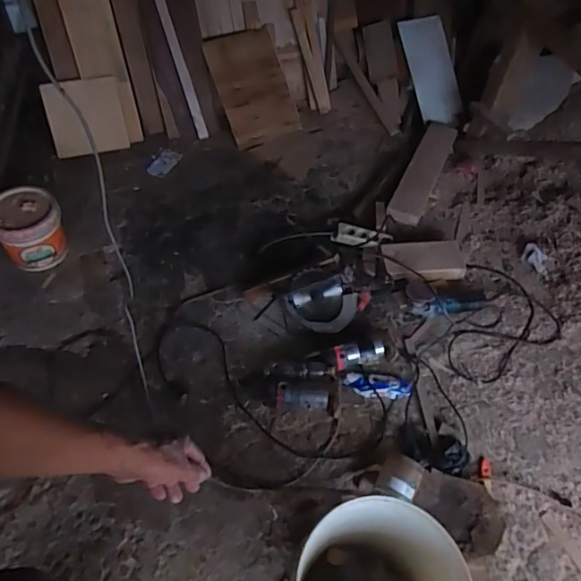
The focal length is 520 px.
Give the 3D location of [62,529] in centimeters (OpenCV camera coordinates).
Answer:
(-52.2, 54.6, 125.3)

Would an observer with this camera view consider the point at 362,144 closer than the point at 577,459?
No

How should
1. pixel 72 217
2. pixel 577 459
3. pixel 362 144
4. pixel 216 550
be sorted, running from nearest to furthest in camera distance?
pixel 216 550 → pixel 577 459 → pixel 72 217 → pixel 362 144

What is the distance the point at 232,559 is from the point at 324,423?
38.4cm

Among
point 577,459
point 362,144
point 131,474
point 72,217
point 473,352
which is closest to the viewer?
point 131,474

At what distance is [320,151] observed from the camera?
2.085 meters

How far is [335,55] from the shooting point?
225.5cm

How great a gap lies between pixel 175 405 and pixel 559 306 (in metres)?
1.226

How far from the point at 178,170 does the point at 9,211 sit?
61.5 cm

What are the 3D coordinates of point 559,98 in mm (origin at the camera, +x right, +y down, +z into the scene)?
(1070, -760, 2003)

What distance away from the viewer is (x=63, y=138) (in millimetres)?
1859

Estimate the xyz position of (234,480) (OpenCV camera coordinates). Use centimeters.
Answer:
(-13.6, 46.6, 132.6)

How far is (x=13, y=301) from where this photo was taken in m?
1.573

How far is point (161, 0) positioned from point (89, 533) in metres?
1.787

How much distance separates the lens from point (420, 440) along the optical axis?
1394 mm

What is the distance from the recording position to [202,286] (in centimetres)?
165.3

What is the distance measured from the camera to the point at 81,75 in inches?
70.63

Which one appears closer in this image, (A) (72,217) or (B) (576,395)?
(B) (576,395)

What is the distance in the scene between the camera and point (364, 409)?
4.730 ft

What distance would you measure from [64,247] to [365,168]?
1.132 meters

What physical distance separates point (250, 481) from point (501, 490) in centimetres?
63.3

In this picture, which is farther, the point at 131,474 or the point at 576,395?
the point at 576,395

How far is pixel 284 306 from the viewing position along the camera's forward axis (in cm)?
151.0
